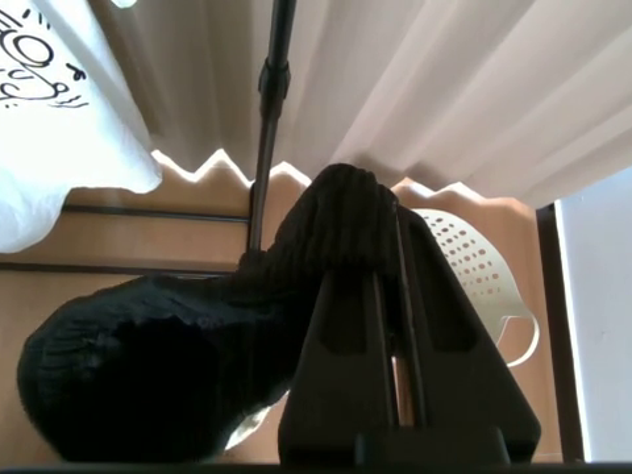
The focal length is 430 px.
1. Check the photo: how much farther is the spot at pixel (593, 404) than the spot at pixel (378, 115)?
A. 407 millimetres B. 148 millimetres C. 245 millimetres
C. 245 millimetres
2. What's the depth of the spot at pixel (231, 177) in this frame?
A. 1316 millimetres B. 680 millimetres
A. 1316 millimetres
3. So how far away from us is the spot at pixel (582, 137) in this picture?
A. 503 millimetres B. 1002 millimetres
B. 1002 millimetres
4. I need to know: is the spot at pixel (192, 249) nearer the camera than the spot at pixel (20, 212) is?
A. No B. Yes
A. No
